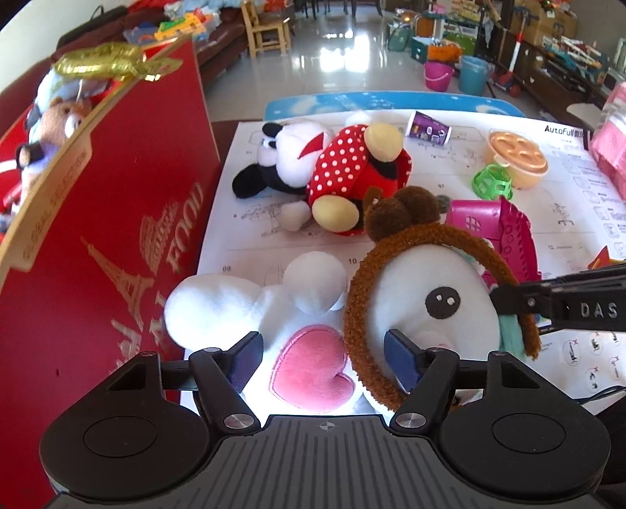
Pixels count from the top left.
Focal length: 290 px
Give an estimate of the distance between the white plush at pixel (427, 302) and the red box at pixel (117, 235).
0.211m.

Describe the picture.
A black gripper with blue fingertips reaches toward plush toys on a paper-covered table, with a red box of toys on the left and small plastic toys on the right.

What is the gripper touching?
Its blue-tipped fingers appear to be at a white plush toy with a brown fuzzy band around its face.

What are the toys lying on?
They are lying on a table covered with a large white printed sheet.

